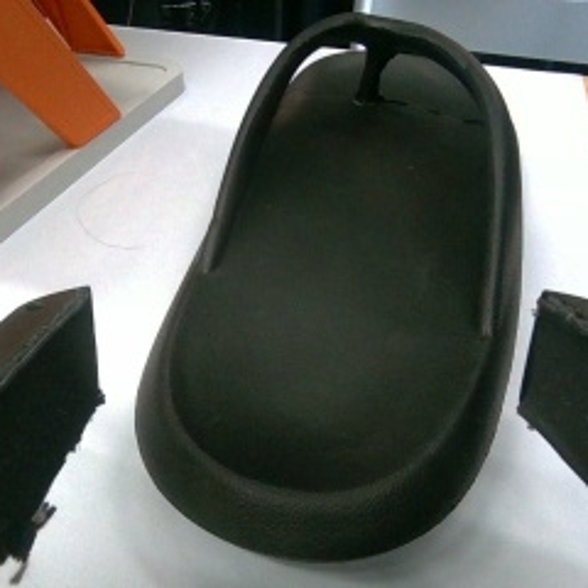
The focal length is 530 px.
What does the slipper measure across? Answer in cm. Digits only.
9.2
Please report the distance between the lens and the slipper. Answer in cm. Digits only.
13.7
